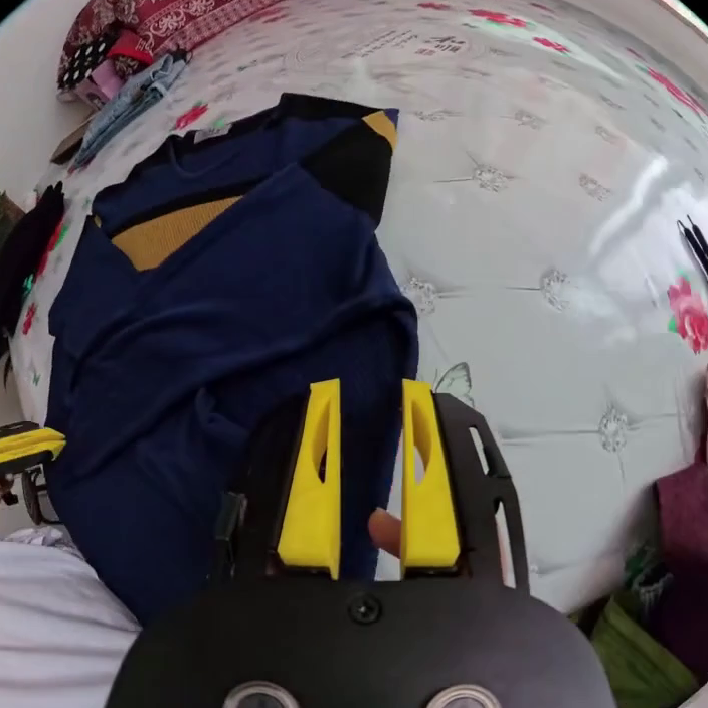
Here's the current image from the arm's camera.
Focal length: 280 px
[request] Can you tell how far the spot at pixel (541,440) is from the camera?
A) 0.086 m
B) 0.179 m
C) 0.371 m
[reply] B) 0.179 m
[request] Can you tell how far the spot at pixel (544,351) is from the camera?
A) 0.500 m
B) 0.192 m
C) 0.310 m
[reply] B) 0.192 m
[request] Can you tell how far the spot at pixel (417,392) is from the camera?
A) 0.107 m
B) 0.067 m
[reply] A) 0.107 m
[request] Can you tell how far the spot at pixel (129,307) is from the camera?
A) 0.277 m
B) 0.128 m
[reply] A) 0.277 m
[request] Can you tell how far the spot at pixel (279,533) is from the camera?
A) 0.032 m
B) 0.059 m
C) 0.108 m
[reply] B) 0.059 m
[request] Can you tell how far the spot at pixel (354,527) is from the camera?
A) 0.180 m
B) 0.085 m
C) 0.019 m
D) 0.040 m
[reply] A) 0.180 m
